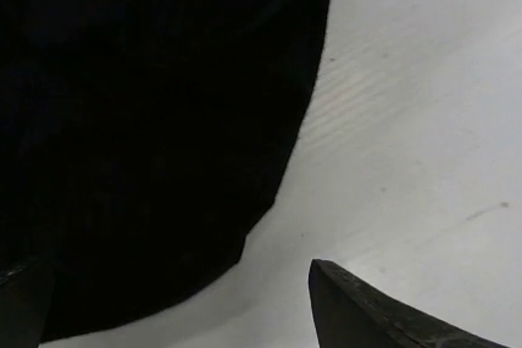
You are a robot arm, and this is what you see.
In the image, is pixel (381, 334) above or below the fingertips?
Pixel (381, 334) appears below the fingertips in the image.
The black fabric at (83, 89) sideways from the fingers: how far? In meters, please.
0.043 m to the left, roughly.
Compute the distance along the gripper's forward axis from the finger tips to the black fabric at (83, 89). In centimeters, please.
Estimated 9.2 cm.
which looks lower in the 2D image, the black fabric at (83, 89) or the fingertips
The fingertips are lower in the 2D image.
